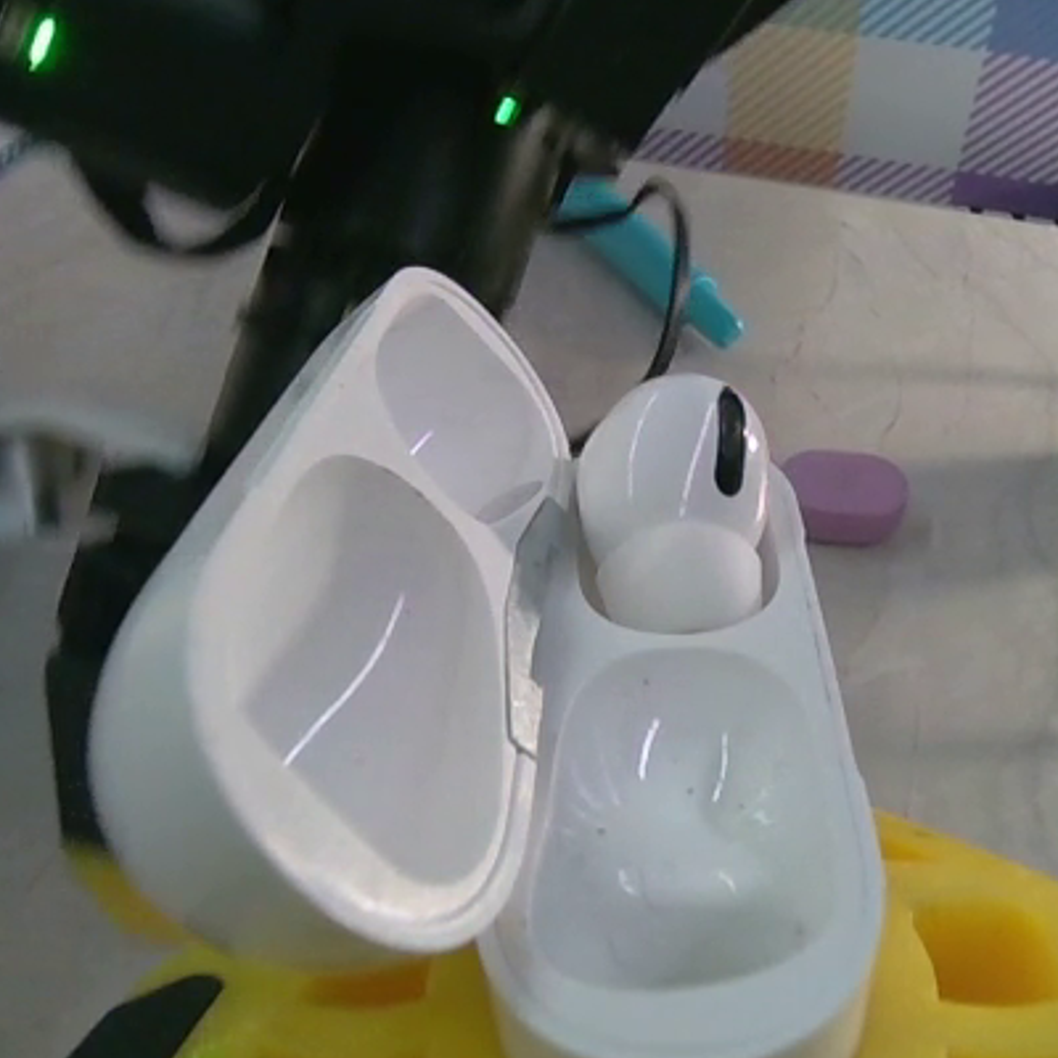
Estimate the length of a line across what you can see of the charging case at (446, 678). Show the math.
Physical size ≈ 4.2 cm
Edges: (187, 530), (880, 928)
Apparent size = √((880 - 187)² + (928 - 530)²) = 799 px
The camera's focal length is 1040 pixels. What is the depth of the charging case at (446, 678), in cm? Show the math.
Depth = focal length · physical size / apparent size = 1040 · 4.2 / 799 = 5.5 cm
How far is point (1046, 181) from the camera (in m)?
0.757
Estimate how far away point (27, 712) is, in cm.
39.6
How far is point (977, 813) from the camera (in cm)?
38.2
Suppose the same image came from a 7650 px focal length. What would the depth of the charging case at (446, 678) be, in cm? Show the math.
Depth = focal length · physical size / apparent size = 7650 · 4.2 / 799 = 40.2 cm
